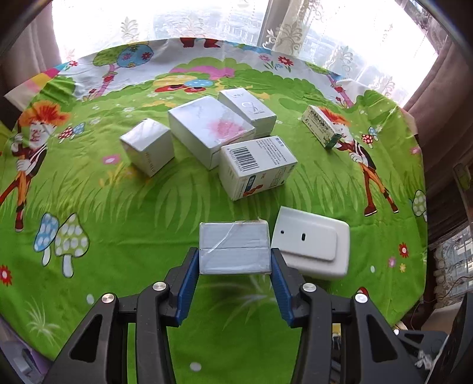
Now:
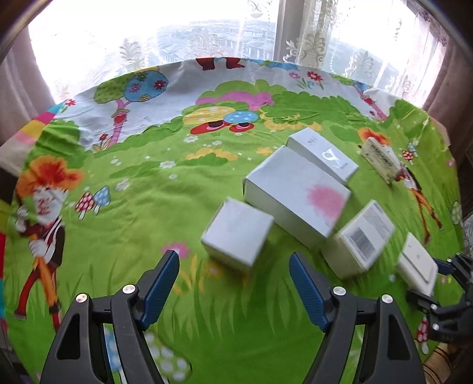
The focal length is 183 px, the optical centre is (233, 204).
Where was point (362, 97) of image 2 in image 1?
[332, 85]
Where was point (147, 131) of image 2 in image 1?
[125, 88]
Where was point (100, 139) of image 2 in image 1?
[90, 92]
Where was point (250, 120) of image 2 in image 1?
[205, 85]
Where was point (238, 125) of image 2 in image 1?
[193, 88]
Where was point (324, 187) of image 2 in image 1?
[228, 121]
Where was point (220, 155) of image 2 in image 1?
[168, 105]
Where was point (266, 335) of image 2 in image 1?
[149, 228]
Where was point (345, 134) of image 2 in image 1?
[293, 105]
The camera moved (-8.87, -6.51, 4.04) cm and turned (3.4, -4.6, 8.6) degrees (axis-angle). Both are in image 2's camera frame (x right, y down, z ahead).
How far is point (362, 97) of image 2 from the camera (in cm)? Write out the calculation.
In image 1: (332, 85)
Lens distortion: too large to triangulate
Estimated depth ≈ 33.8 cm
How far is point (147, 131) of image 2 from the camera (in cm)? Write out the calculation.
In image 1: (125, 88)
Lens distortion: too large to triangulate
Estimated depth ≈ 25.6 cm
